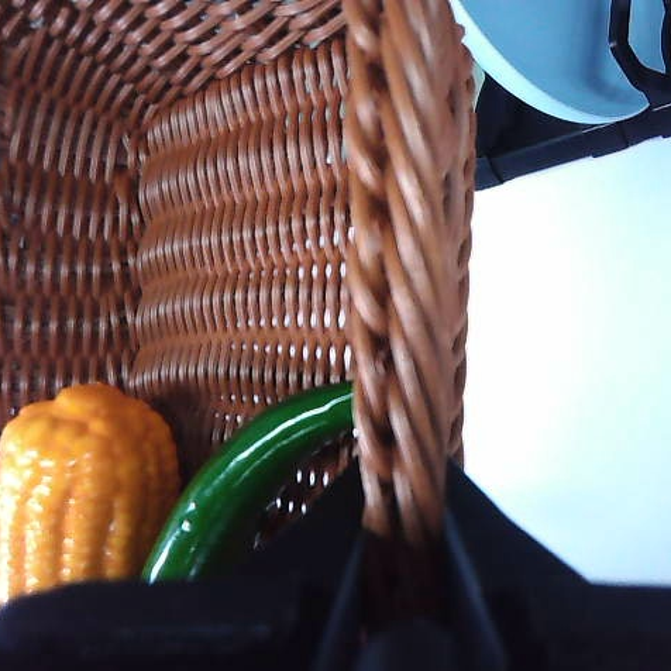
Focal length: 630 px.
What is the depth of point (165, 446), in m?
0.20
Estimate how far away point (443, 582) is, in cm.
9.3
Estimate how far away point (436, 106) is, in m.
0.10
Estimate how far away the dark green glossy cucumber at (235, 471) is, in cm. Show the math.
True size ≈ 1.7 cm
Edge pixels: (216, 453), (269, 502)
Apparent size = sqrt((269 - 216)^2 + (502 - 453)^2) = 72 px
Depth = focal length * true size / apparent size = 630 * 1.7 / 72 = 14.9 cm
